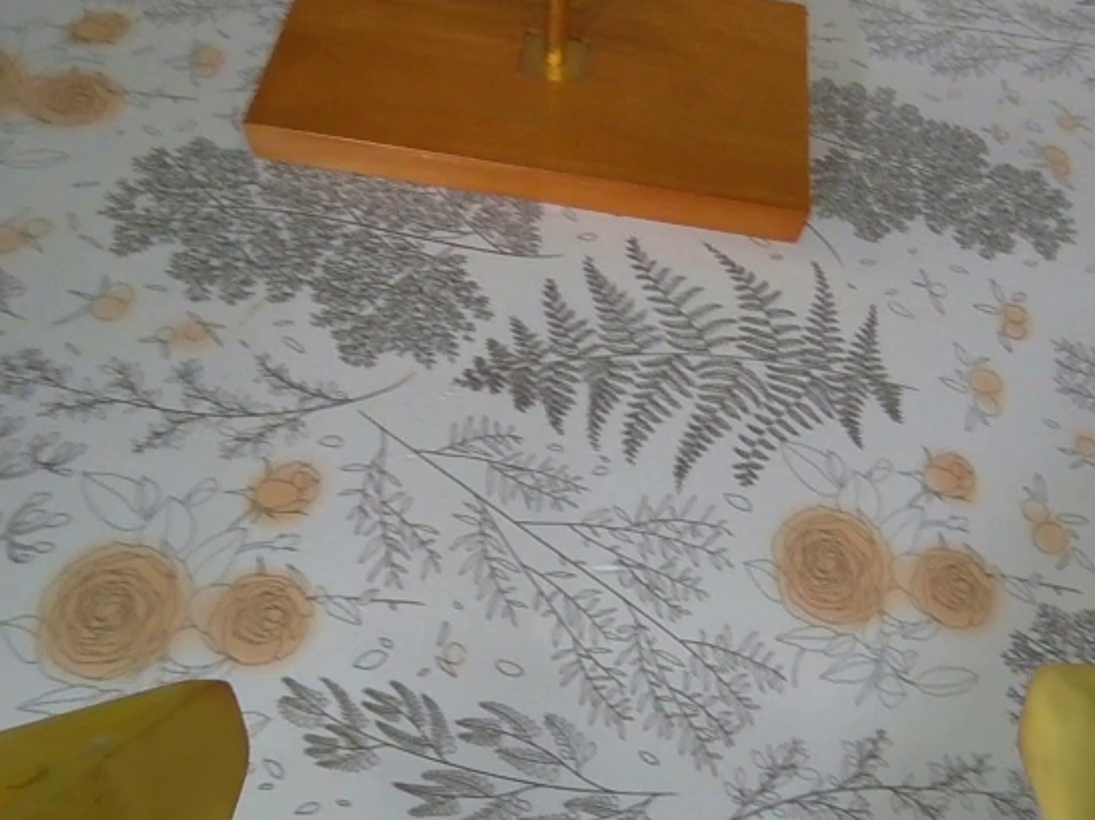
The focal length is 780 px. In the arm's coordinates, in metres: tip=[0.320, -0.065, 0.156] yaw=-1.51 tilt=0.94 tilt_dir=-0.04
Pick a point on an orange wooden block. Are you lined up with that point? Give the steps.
Orange wooden block: pixel (394, 79)
Spot straight below the gripper: (557, 782)
Offset right in the picture: about -0.071 m
Offset up in the picture: about 0.244 m
Picture right, in the arm's axes = (cos(yaw), sin(yaw)) = (cos(-1.51), sin(-1.51)) = (0.061, -0.998)
Picture up, in the arm's axes = (-sin(yaw), cos(yaw)) = (0.998, 0.061)
Move = offset right * picture right + offset up * picture up = -0.071 * (0.061, -0.998) + 0.244 * (0.998, 0.061) = (0.239, 0.086) m
New position = tip + move = (0.320, -0.065) + (0.239, 0.086) = (0.559, 0.021) m
Distance to move = sqrt(0.239^2 + 0.086^2) = 0.254 m
Lined up (within 0.02 m)? 0.254 >= 0.02, so no
